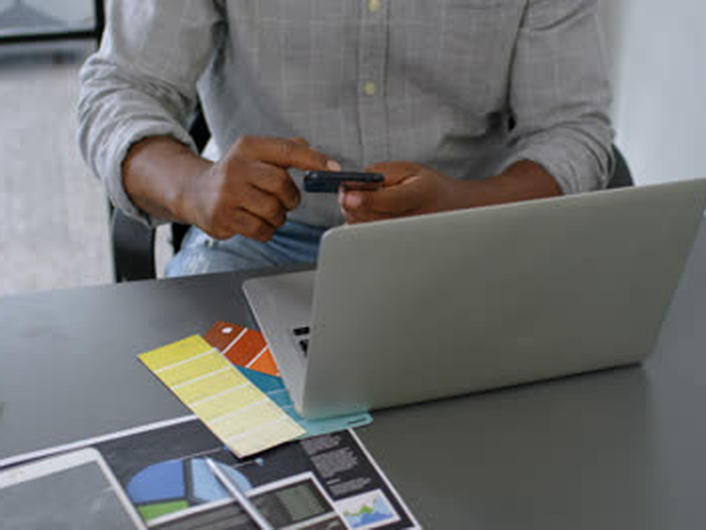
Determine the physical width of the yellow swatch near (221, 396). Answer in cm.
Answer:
It measures about 5.6 centimetres.
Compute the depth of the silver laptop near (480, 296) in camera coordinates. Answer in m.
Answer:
Close to 1.369 metres.
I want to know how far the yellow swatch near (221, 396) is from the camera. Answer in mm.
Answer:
The camera is 1429 millimetres from the yellow swatch near (221, 396).
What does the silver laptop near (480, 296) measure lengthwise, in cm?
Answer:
It's about 37.6 centimetres long.
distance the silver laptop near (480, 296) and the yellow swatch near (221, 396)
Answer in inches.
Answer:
My estimate is 10.2 inches.
